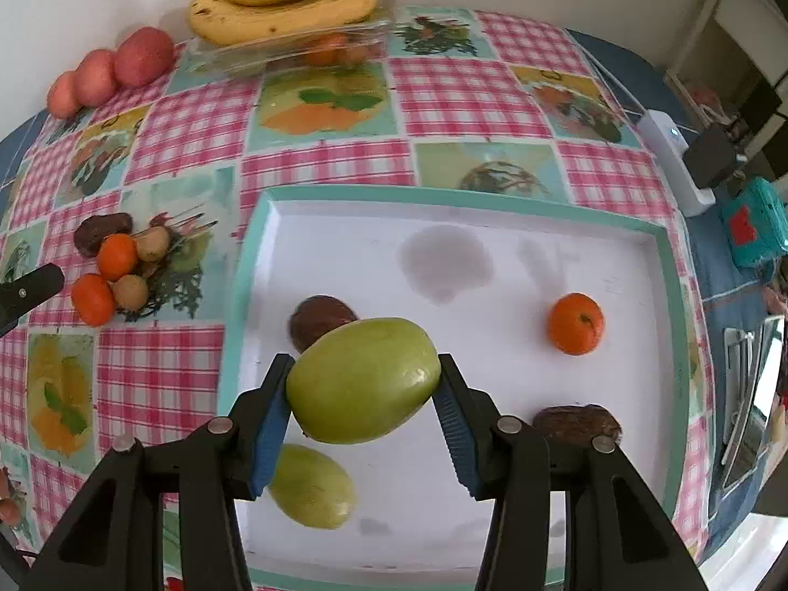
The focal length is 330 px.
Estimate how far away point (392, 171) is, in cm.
22.2
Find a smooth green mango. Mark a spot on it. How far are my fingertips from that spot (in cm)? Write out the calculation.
Where the fingertips would meet: at (363, 368), depth: about 12.9 cm
Smooth green mango: at (362, 380), depth: about 9.4 cm
Ahead = object depth - fingertip depth = 9.4 - 12.9 = -3.5 cm
Right of the fingertips: about 0.0 cm
Down from the fingertips: about -0.6 cm
Total distance = sqrt(ahead^2 + right^2 + down^2) = sqrt((-3.5)^2 + 0.0^2 + (-0.6)^2) = 3.6 cm
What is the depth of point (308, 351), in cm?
10.7
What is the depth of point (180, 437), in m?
0.17
